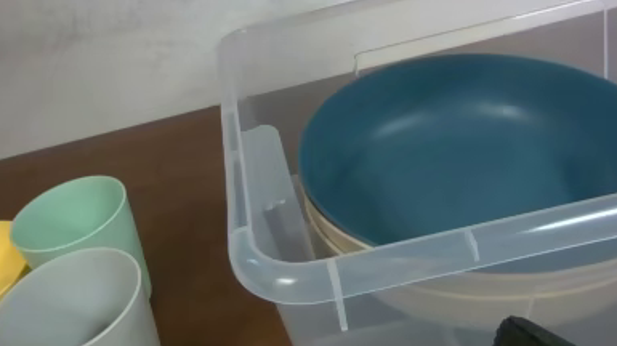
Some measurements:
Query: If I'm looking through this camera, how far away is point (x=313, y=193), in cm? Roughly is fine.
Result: ~30 centimetres.
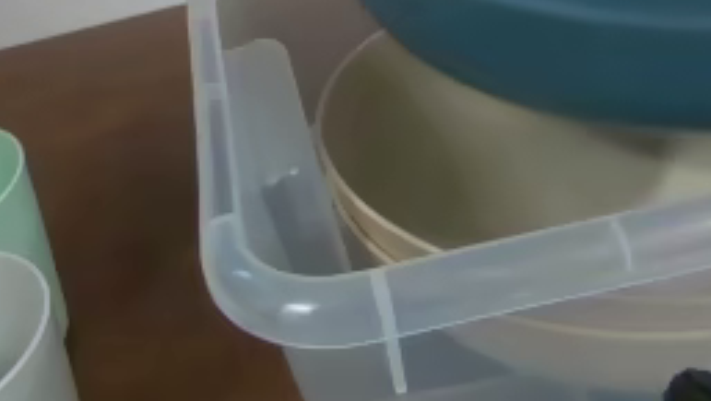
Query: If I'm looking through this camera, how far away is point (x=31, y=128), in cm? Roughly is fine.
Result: ~50 centimetres.
